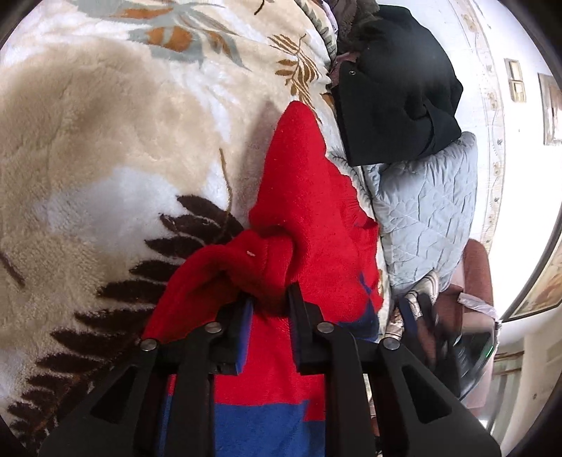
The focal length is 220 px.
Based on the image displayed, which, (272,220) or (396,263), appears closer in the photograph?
(272,220)

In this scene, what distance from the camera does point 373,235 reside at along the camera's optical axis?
0.328 metres

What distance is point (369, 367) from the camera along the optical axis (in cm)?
6.2

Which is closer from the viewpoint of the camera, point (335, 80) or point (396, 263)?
point (335, 80)

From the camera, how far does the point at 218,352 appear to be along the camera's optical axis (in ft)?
0.219

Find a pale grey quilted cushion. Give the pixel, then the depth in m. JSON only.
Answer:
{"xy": [427, 211], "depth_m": 0.410}

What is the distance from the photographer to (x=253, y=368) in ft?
0.389

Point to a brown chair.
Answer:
(474, 282)

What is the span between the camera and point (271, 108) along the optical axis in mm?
169

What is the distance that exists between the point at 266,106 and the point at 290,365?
0.689ft

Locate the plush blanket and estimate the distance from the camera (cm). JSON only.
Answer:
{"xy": [106, 141], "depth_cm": 5.9}

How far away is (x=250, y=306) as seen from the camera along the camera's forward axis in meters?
0.095

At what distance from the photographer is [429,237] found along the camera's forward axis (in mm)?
468

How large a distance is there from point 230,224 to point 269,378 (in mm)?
112

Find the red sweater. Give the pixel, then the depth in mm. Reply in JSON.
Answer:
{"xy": [306, 211], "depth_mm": 121}

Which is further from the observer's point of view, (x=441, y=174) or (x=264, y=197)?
(x=441, y=174)

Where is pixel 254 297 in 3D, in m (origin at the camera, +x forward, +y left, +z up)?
(0.103, 0.008, -0.033)

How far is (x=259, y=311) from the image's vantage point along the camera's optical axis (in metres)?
0.116

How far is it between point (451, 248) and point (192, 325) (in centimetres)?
75.9

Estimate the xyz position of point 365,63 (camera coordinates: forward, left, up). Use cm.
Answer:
(27.7, -17.2, 30.3)

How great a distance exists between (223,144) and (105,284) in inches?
3.94
